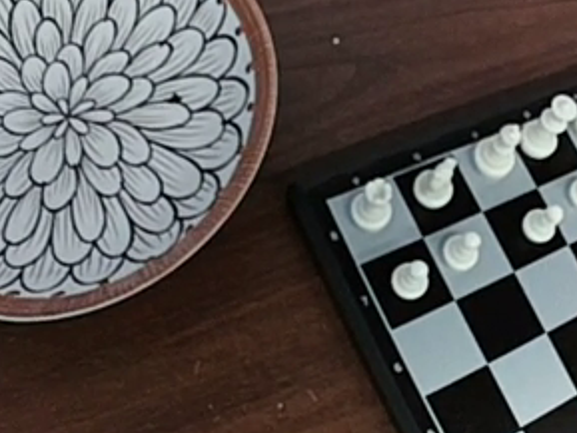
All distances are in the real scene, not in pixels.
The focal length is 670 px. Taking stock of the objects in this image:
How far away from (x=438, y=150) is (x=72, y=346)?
0.19 m

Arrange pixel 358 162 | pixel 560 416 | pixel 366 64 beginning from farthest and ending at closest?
1. pixel 366 64
2. pixel 358 162
3. pixel 560 416

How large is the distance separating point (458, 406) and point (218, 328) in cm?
11.0

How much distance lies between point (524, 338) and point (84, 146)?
0.22m

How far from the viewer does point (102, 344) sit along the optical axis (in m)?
0.29

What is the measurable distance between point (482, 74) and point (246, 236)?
0.15 metres

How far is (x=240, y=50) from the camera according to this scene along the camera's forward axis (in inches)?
12.31

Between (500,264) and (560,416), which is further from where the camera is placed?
(500,264)

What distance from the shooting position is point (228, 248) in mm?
309

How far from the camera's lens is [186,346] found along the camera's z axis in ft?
0.96

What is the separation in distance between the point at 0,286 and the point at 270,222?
126mm

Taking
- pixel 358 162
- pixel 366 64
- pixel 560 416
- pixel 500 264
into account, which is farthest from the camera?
pixel 366 64

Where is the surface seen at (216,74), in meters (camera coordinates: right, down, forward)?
(-0.036, -0.067, 0.318)

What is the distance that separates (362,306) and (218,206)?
74mm

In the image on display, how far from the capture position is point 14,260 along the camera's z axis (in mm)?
288

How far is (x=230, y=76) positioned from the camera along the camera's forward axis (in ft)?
1.03

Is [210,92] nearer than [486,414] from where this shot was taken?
No

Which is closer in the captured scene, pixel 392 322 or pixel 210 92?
pixel 392 322

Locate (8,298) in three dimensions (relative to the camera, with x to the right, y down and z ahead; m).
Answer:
(-0.119, 0.034, 0.269)

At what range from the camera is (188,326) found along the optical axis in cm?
29.7

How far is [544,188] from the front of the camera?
304mm

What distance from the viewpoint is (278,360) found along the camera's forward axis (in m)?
0.29

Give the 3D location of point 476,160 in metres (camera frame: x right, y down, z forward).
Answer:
(0.088, -0.026, 0.308)
